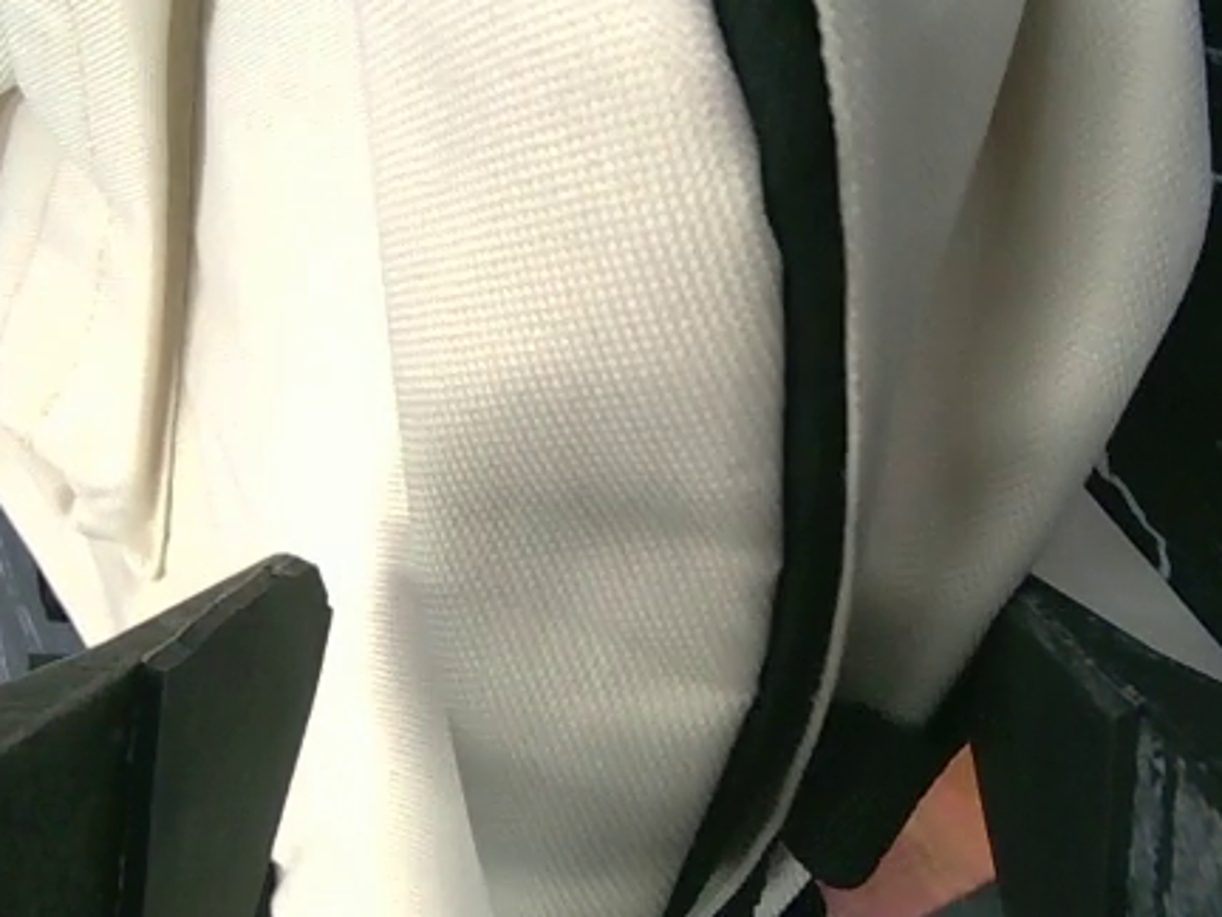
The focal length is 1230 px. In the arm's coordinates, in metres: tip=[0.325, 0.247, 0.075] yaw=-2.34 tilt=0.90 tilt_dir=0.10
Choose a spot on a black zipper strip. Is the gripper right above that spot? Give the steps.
Black zipper strip: at (782, 176)
Spot straight below the gripper: (630, 588)
Offset right in the picture: about 0.039 m
Offset up in the picture: about 0.055 m
Picture right, in the arm's axes = (cos(yaw), sin(yaw)) = (cos(-2.34), sin(-2.34)) = (-0.696, -0.718)
Picture up, in the arm's axes = (-sin(yaw), cos(yaw)) = (0.718, -0.696)
Move = offset right * picture right + offset up * picture up = 0.039 * (-0.696, -0.718) + 0.055 * (0.718, -0.696) = (0.012, -0.066) m
Goal = tip + move = (0.325, 0.247) + (0.012, -0.066) = (0.337, 0.181) m
Distance to move = sqrt(0.012^2 + (-0.066)^2) = 0.067 m
Lined up (within 0.02 m)? 0.067 >= 0.02, so no
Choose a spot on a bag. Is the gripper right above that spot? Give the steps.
Bag: at (541, 261)
Spot straight below the gripper: (630, 588)
Offset right in the picture: about 0.022 m (as if seen from straight overhead; perspective puts the point's pixel left of the landing spot)
Offset up in the picture: about 0.046 m
Picture right, in the arm's axes = (cos(yaw), sin(yaw)) = (cos(-2.34), sin(-2.34)) = (-0.696, -0.718)
Picture up, in the arm's axes = (-sin(yaw), cos(yaw)) = (0.718, -0.696)
Move = offset right * picture right + offset up * picture up = 0.022 * (-0.696, -0.718) + 0.046 * (0.718, -0.696) = (0.018, -0.048) m
Goal = tip + move = (0.325, 0.247) + (0.018, -0.048) = (0.343, 0.199) m
Distance to move = sqrt(0.018^2 + (-0.048)^2) = 0.051 m
Lined up (within 0.02 m)? 0.051 >= 0.02, so no
